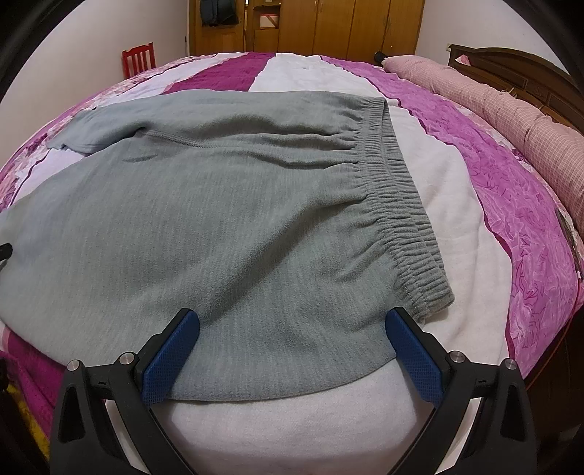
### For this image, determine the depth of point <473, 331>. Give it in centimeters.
About 9.7 centimeters

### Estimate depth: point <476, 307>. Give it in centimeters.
About 10.6 centimeters

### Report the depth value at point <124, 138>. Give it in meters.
About 0.158 meters

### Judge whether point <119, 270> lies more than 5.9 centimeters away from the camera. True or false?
True

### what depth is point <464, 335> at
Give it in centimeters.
About 9.6 centimeters

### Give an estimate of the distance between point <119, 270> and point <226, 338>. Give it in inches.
About 2.8 inches

